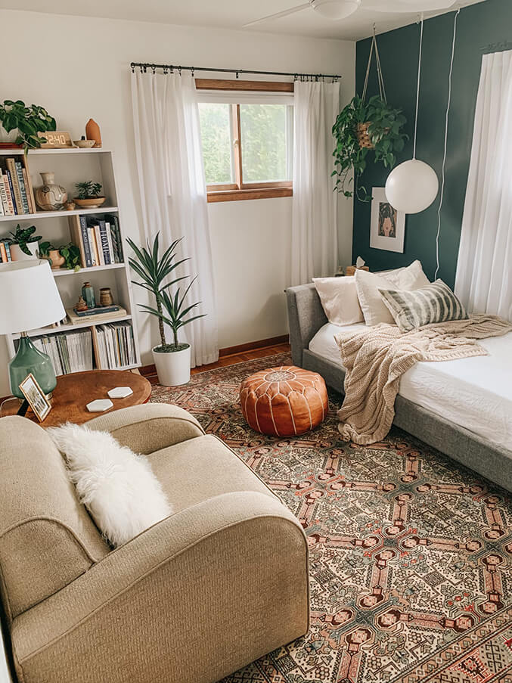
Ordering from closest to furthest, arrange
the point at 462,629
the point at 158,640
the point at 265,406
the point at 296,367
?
the point at 158,640 → the point at 462,629 → the point at 265,406 → the point at 296,367

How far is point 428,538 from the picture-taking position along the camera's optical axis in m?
2.22

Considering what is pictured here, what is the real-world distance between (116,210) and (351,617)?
106 inches

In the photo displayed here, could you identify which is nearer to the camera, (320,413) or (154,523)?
(154,523)

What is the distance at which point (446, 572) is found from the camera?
80.4 inches

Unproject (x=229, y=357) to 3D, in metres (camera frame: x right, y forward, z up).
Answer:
(-0.23, 4.45, -0.14)

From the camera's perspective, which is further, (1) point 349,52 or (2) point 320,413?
(1) point 349,52

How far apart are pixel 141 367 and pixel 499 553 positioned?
2798 millimetres

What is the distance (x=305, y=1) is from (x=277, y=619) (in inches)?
121

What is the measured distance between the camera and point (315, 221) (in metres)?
4.47

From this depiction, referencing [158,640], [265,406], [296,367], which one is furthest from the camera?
[296,367]

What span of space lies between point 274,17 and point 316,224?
2358 mm

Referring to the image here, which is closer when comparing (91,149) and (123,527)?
(123,527)

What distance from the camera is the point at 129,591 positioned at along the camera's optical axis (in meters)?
1.29

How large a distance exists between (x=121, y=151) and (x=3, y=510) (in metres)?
2.95

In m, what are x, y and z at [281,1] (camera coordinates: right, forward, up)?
(0.15, 2.99, 1.95)

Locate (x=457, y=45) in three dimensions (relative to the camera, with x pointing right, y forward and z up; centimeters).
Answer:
(132, 342, 195)

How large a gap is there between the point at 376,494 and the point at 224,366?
1.97 m

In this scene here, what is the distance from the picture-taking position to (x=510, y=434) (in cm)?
235

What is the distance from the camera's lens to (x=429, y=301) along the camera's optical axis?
3340 mm

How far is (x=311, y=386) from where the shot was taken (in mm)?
3080

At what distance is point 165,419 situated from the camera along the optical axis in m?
2.17

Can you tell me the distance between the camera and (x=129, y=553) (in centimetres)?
134
